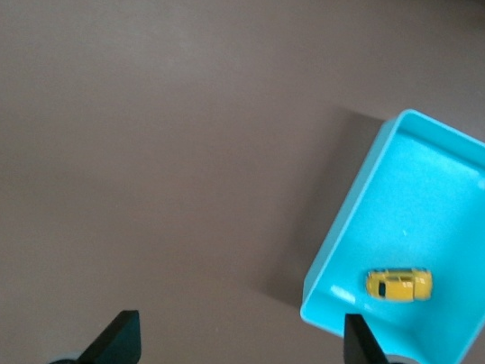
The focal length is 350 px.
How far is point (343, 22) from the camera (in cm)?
51.6
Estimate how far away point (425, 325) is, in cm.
57.9
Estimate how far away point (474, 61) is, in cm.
51.7
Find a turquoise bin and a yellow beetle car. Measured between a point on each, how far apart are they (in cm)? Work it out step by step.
Turquoise bin: pixel (439, 202), depth ≈ 55.6 cm
Yellow beetle car: pixel (393, 285), depth ≈ 54.2 cm
Gap across the image ≈ 15.1 cm
Depth gap = 55.6 - 54.2 = 1.4 cm
Total distance = √(gap across the image² + depth gap²) = √(15.1² + 1.4²) = 15.2 cm
